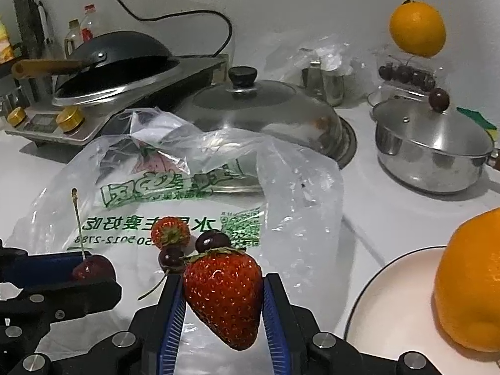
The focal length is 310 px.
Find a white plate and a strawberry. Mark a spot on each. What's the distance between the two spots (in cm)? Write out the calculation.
White plate: pixel (393, 319), depth ≈ 17.9 cm
Strawberry: pixel (222, 279), depth ≈ 10.6 cm
Offset in the image plane ≈ 13.2 cm
Depth offset = 17.9 - 10.6 = 7.3 cm
Straight-line distance = √(offset in the image plane² + depth offset²) = √(13.2² + 7.3²) = 15.1 cm
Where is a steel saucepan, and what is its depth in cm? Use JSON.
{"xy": [434, 149], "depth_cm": 25.5}
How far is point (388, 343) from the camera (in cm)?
16.7
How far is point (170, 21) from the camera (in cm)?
69.6
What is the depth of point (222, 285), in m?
0.105
